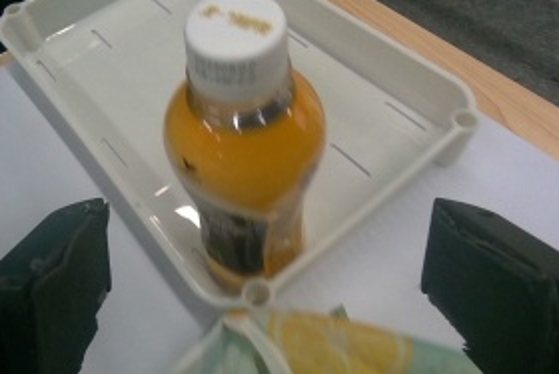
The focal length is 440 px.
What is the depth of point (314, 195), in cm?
28.2
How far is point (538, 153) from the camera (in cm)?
28.5
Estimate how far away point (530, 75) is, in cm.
114.2
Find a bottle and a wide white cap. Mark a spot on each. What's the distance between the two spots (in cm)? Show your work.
Bottle: pixel (246, 129), depth ~ 15.0 cm
Wide white cap: pixel (236, 25), depth ~ 13.5 cm
Offset in the image plane ~ 3.0 cm
Depth offset = 15.0 - 13.5 = 1.5 cm
Straight-line distance = sqrt(offset in the image plane**2 + depth offset**2) = sqrt(3.0**2 + 1.5**2) = 3.4 cm
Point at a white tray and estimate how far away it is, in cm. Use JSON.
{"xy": [92, 35], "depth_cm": 38.8}
